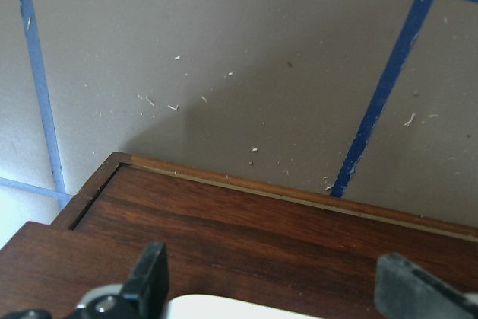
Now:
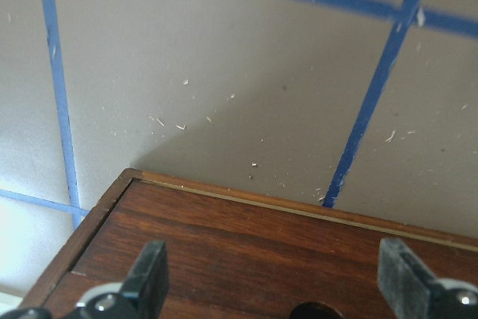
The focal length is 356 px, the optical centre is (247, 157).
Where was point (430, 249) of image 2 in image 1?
[447, 244]
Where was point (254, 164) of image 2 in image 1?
[254, 149]
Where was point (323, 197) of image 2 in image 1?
[331, 186]
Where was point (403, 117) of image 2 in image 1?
[425, 98]
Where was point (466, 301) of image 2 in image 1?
on the gripper
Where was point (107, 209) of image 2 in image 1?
[90, 198]
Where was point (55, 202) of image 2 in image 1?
[39, 187]
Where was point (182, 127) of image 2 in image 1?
[175, 107]
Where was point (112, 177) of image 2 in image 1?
[100, 161]
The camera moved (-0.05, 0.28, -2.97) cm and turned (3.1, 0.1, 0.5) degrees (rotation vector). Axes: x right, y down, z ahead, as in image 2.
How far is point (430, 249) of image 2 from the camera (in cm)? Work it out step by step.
Same point in image 1: (447, 244)
Lens distortion: small
Corrected for the turn = (447, 244) rotated by (-3.1, -0.1, -0.5) degrees = (450, 263)
Parallax in x = 450 - 430 = 20 px
Pixels from centre = 450 - 247 = 203 px
Depth = (focal length × move right - pixels from centre × move ahead) / parallax = (356 × (-0.05) - 203 × (-2.97)) / 20 = (-17.8 - (-602.91)) / 20 = 585.11 / 20 = 29.3 cm
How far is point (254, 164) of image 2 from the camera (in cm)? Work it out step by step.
Same point in image 1: (254, 149)
Lens distortion: small
Corrected for the turn = (254, 149) rotated by (-3.1, -0.1, -0.5) degrees = (253, 168)
Parallax in y = 168 - 164 = 4 px, too small to triangulate
Depth ≈ 29.9 cm
